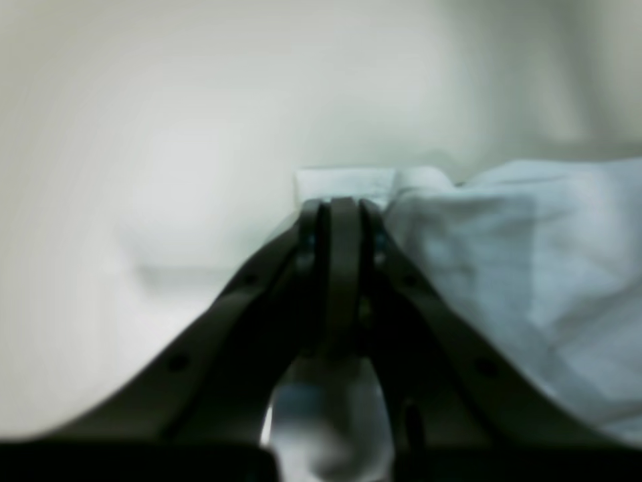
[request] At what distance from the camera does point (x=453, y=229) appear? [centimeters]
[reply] Estimated at 13.1 centimeters.
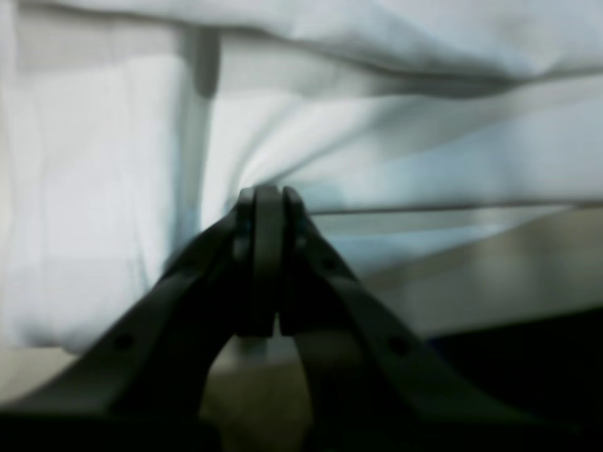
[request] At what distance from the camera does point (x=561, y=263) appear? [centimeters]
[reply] Estimated at 16.0 centimeters.
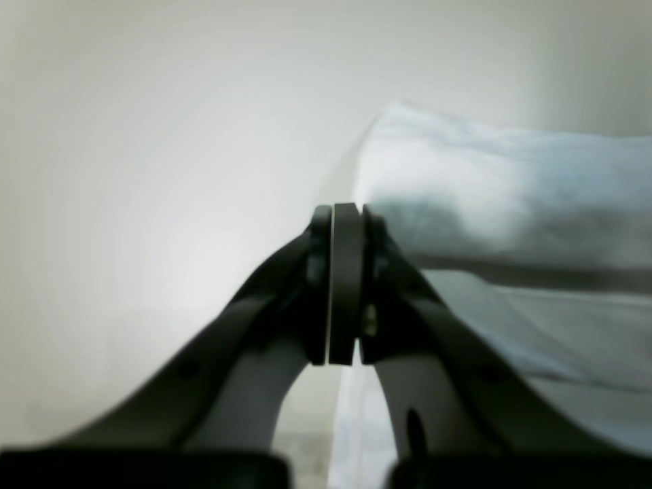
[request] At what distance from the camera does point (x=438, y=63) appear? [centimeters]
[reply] Estimated at 21.4 centimeters.
